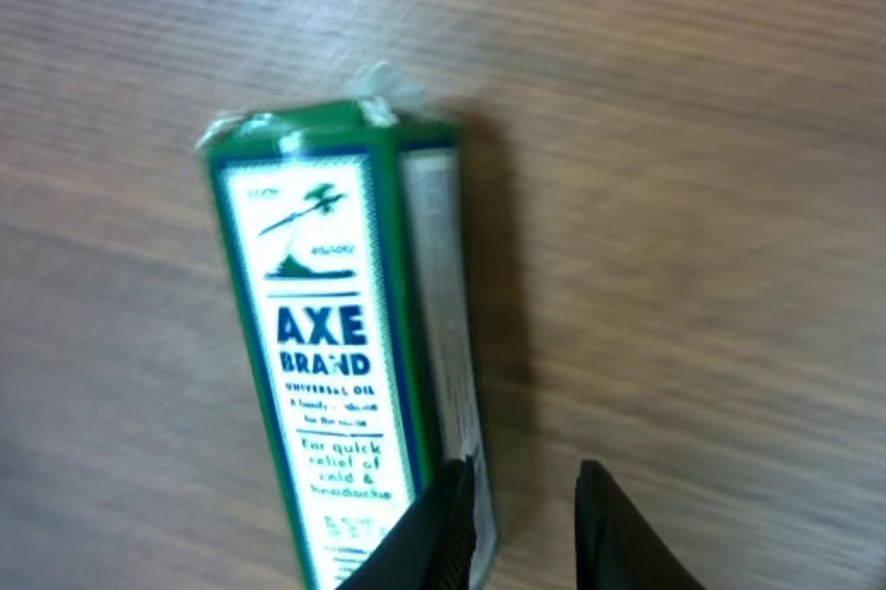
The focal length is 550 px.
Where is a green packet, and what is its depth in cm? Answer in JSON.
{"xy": [330, 172], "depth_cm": 8.1}
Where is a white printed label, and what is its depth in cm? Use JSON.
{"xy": [300, 199], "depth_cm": 8.3}
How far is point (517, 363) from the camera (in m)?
0.113
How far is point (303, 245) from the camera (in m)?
0.085
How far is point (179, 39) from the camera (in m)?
0.108
